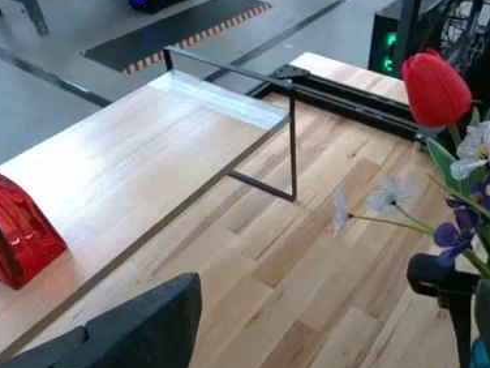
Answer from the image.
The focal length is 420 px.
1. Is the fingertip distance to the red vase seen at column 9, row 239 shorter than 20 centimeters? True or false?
false
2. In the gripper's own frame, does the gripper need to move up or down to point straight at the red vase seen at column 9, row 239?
down
